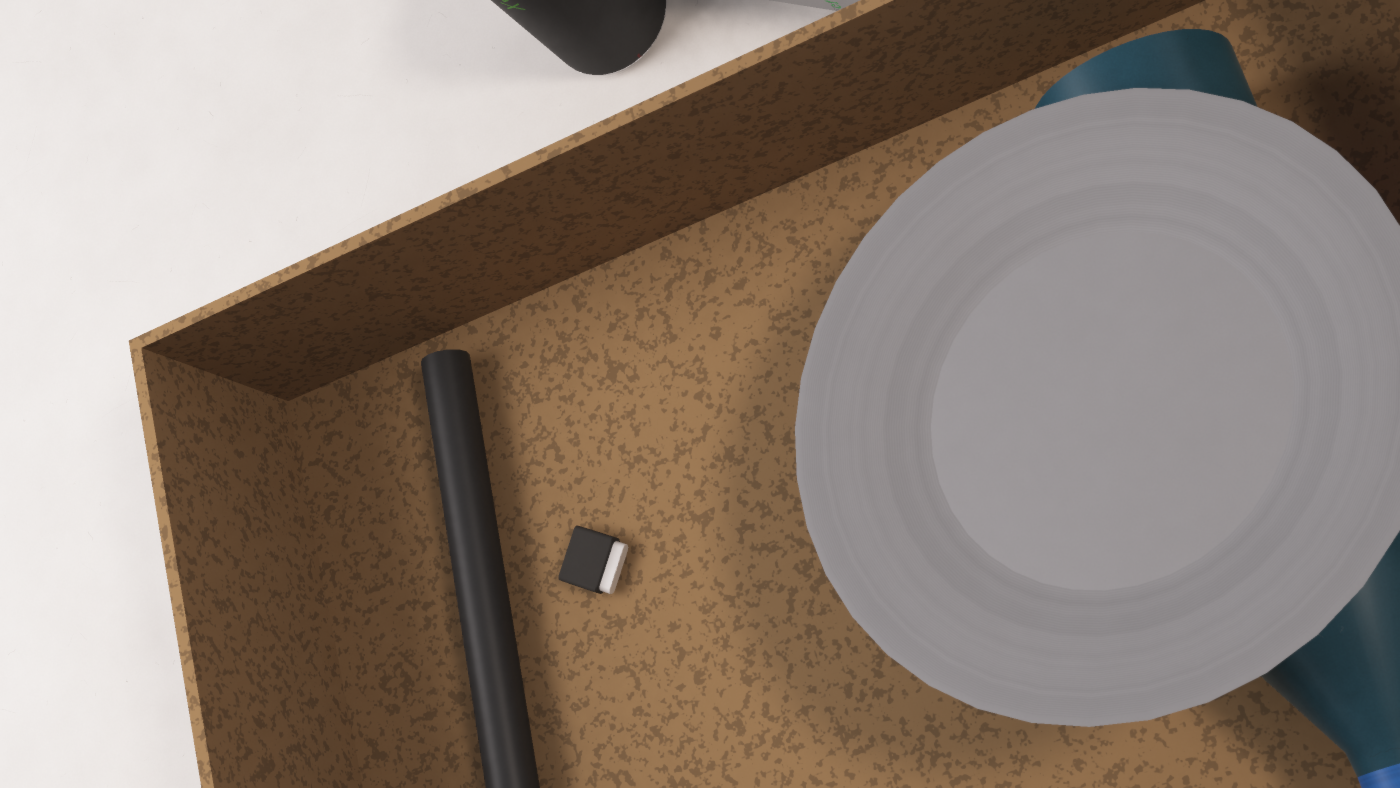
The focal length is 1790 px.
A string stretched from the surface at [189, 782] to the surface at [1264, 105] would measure 63 cm.
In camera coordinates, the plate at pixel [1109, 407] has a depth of 68 cm.
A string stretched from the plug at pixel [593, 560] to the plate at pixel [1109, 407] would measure 28 cm.
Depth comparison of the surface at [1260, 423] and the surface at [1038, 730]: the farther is the surface at [1038, 730].
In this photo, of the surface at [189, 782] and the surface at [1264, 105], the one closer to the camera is the surface at [1264, 105].
